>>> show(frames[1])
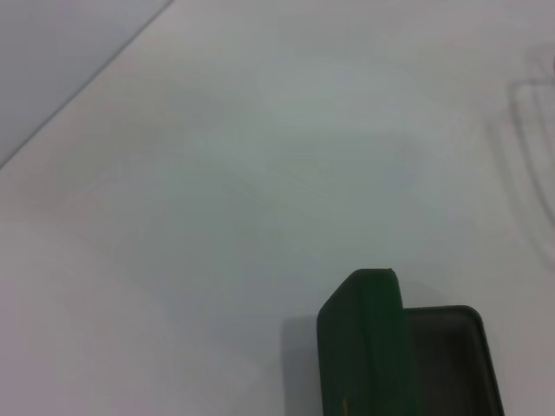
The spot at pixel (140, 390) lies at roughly 0.267 m from the camera.
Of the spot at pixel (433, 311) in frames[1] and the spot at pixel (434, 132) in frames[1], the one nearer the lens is the spot at pixel (433, 311) in frames[1].
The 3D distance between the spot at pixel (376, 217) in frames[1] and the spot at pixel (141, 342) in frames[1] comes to 0.146 m.
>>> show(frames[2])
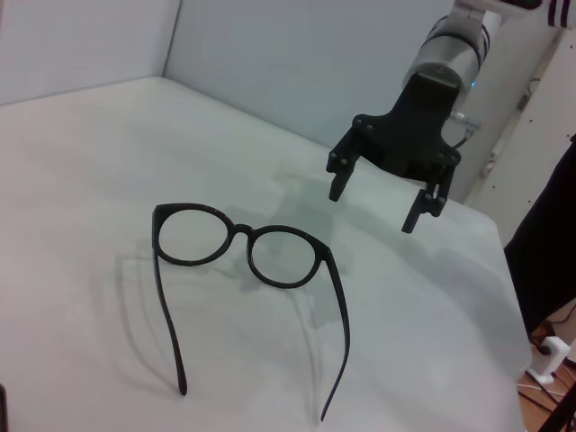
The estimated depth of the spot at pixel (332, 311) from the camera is 0.460 m.
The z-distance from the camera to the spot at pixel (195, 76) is 0.909 m.
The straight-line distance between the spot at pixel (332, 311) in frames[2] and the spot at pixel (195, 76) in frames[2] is 0.577 m.
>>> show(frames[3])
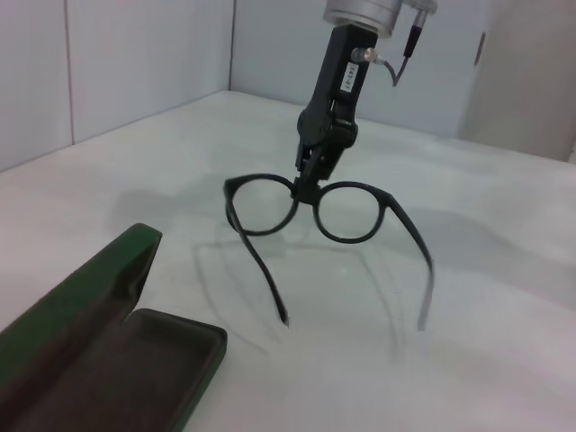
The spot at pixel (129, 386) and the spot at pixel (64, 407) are 0.034 m apart.
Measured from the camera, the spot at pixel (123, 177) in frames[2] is 0.546 m away.
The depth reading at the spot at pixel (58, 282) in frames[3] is 0.399 m.
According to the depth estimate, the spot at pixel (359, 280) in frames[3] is 0.448 m from the camera.
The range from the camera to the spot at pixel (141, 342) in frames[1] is 0.278 m.
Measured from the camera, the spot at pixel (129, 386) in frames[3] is 0.305 m away.
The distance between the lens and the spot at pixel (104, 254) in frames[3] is 0.290 m.
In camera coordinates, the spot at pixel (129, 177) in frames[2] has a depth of 0.551 m.
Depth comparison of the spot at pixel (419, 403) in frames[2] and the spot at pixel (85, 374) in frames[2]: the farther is the spot at pixel (419, 403) in frames[2].
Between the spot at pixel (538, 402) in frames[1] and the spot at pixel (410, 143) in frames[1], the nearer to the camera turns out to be the spot at pixel (538, 402) in frames[1].
